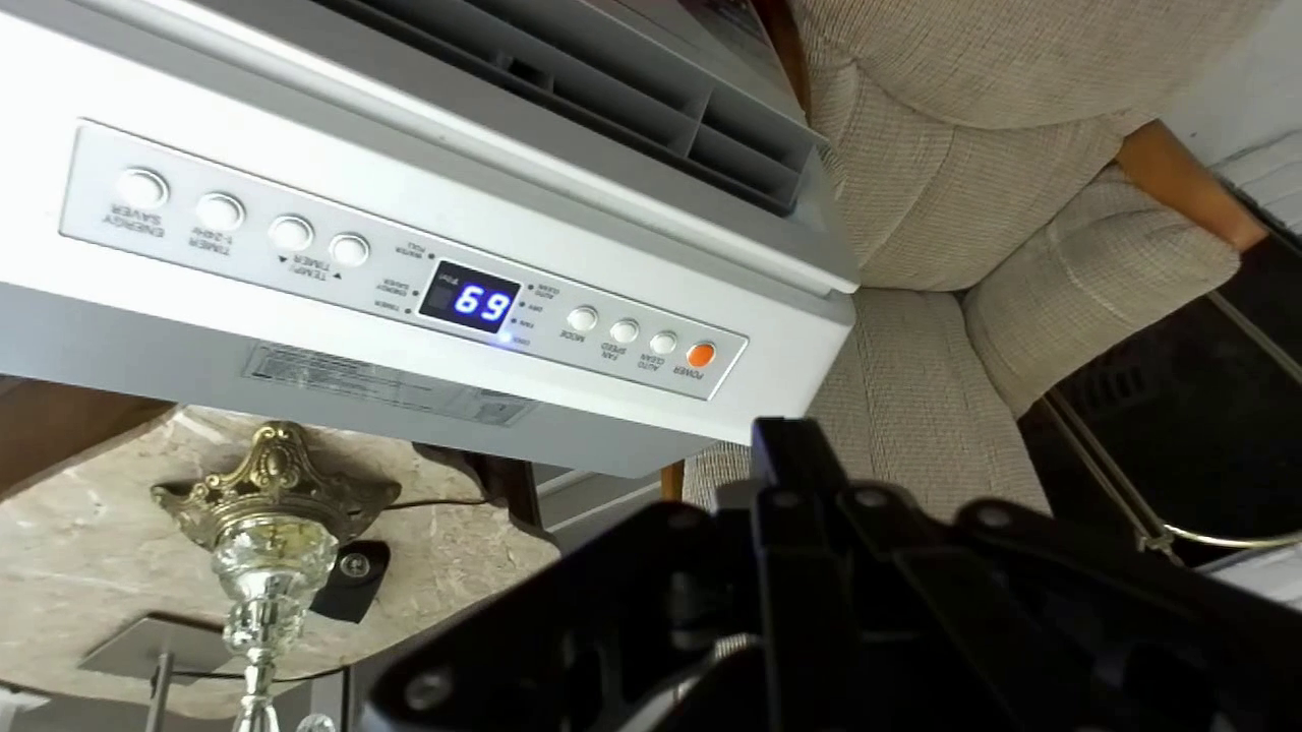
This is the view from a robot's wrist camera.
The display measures 4 centimetres across.
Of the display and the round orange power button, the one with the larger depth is the round orange power button.
